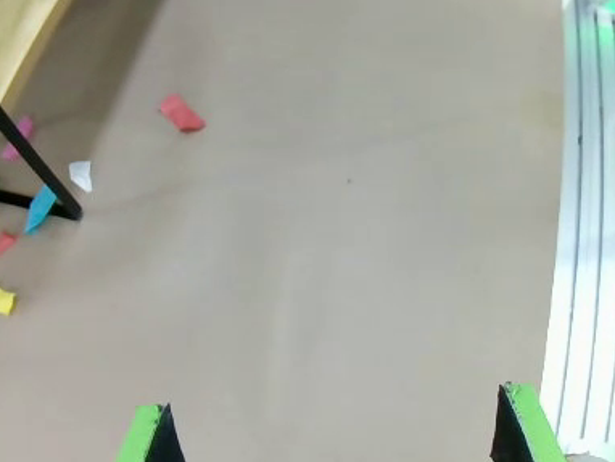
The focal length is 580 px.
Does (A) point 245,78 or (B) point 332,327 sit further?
(A) point 245,78

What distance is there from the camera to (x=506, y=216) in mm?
472

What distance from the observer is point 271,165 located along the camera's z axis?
1.597ft

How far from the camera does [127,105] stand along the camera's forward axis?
50.9 cm

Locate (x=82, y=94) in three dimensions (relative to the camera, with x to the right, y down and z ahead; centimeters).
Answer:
(-21.2, -13.0, 51.5)

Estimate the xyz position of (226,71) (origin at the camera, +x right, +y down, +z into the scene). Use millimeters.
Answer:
(-74, -147, 522)

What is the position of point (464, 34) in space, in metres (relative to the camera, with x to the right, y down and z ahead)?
(0.156, -0.194, 0.542)

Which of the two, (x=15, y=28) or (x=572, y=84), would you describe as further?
(x=572, y=84)

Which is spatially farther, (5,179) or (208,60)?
(208,60)

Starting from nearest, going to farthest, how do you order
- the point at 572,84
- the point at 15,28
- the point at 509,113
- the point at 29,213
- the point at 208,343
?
the point at 15,28 < the point at 208,343 < the point at 29,213 < the point at 509,113 < the point at 572,84

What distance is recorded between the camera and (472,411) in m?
0.41

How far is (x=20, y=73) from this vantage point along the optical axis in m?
0.33

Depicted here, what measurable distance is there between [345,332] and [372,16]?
1.017ft

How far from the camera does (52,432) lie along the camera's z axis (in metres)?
0.40

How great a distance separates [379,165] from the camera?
1.600 feet

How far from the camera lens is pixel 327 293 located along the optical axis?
447 millimetres

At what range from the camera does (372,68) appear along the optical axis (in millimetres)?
525

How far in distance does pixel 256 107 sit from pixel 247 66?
0.05m

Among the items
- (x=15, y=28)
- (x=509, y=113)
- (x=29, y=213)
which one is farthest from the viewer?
(x=509, y=113)

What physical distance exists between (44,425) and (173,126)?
0.28 m

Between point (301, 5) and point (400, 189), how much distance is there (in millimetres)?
218

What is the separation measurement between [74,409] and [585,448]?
1.599 feet

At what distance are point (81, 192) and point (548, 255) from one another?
399mm
